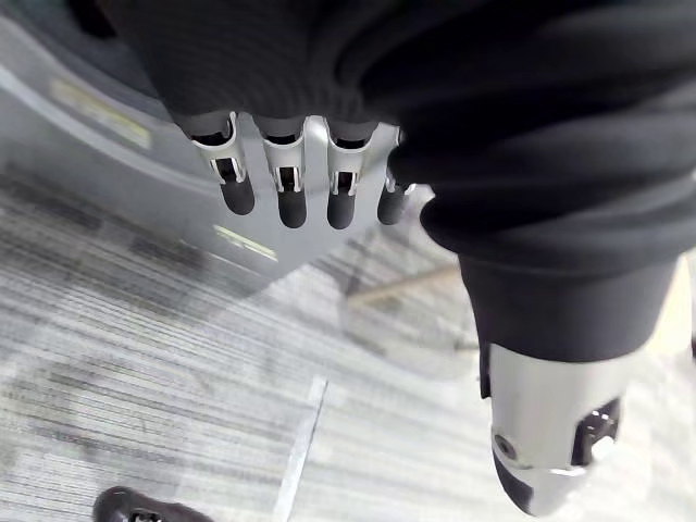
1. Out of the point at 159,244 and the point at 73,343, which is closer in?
The point at 73,343.
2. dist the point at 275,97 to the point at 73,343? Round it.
About 0.56 m.
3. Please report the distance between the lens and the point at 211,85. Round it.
About 0.07 m.
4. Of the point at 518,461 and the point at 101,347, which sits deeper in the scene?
The point at 101,347.
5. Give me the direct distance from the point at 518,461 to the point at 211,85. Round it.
About 0.12 m.
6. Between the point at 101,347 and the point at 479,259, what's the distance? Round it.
About 0.58 m.
